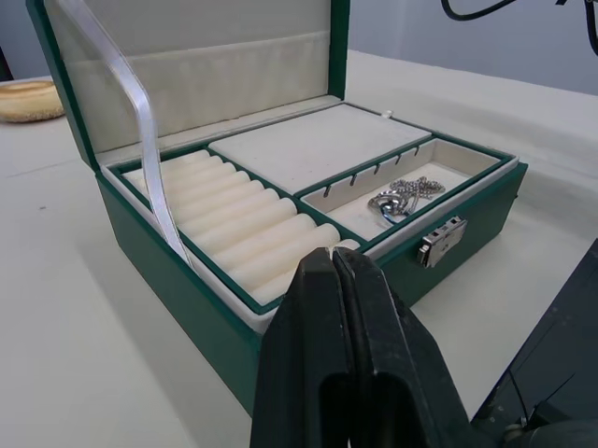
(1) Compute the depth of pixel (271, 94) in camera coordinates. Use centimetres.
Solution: 30.9 centimetres
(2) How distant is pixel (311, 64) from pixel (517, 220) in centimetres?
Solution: 21.1 centimetres
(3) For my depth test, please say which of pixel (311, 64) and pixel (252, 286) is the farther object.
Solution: Pixel (311, 64)
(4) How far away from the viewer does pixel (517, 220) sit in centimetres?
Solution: 28.1 centimetres
